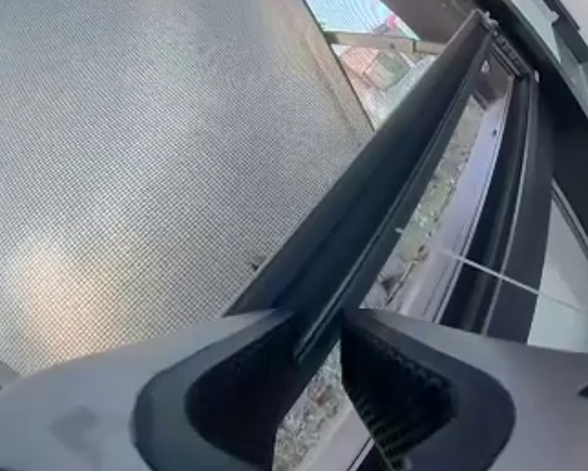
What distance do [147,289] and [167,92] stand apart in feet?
0.981

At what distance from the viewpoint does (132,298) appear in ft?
1.262

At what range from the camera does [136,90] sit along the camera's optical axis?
13.53 inches

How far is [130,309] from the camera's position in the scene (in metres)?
0.384

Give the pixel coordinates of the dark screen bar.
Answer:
[411,148]

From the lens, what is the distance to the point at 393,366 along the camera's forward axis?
7.8 cm

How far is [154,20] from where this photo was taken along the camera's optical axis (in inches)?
13.01

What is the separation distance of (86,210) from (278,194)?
0.308m

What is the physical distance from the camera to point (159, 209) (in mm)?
394

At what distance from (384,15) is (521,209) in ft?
1.391

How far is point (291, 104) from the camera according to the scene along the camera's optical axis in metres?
0.493

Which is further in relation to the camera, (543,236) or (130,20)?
(130,20)

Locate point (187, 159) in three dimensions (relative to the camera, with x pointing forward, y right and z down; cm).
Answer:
(40.6, -16.8, -11.3)

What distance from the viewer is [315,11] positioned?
17.47 inches

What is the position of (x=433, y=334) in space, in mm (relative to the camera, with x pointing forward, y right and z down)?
(81, 43, 33)

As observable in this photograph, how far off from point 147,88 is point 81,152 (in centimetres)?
13.4

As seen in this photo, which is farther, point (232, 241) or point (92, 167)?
point (232, 241)

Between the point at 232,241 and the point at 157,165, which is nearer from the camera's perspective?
the point at 157,165
